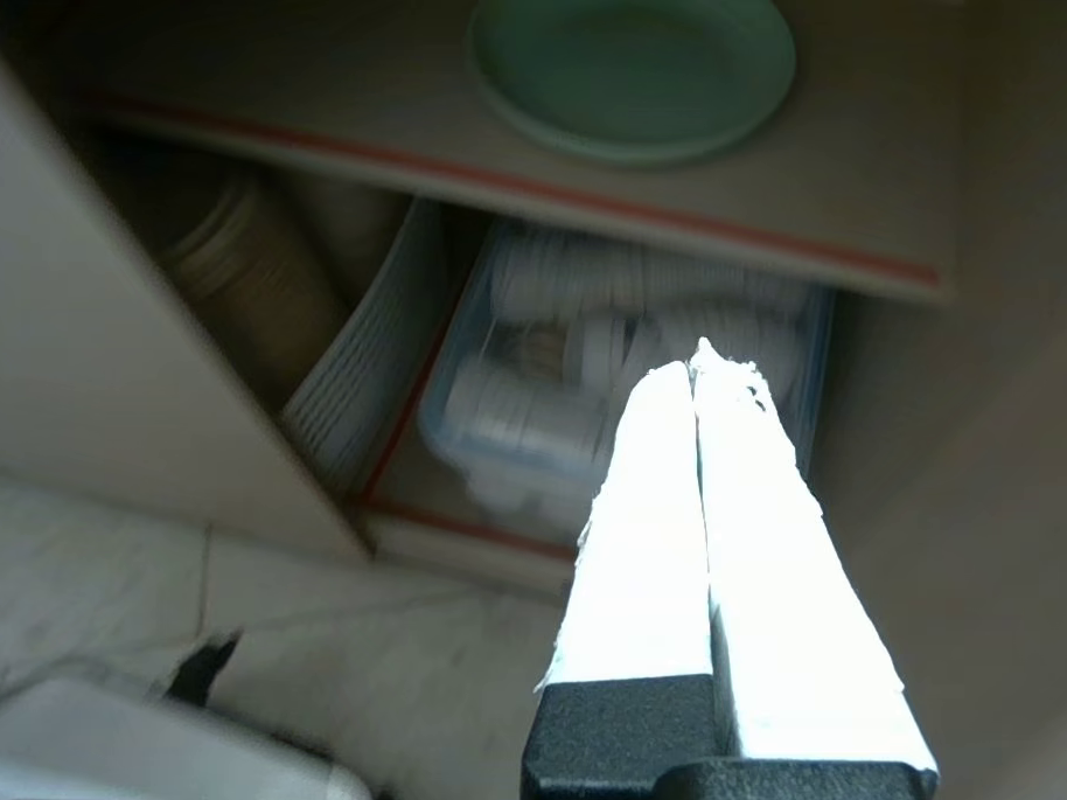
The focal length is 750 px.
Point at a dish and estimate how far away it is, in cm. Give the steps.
Pixel: (634, 71)
Opposite edges: (485, 83), (792, 83)
Apparent span = 792 − 485 = 307 px
Actual span ≈ 18.5 cm
Distance = focal length × actual span / apparent span = 750 × 18.5 / 307 = 45.2 cm
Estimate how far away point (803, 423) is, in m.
0.583
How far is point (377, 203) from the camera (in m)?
0.694
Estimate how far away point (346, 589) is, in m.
0.804
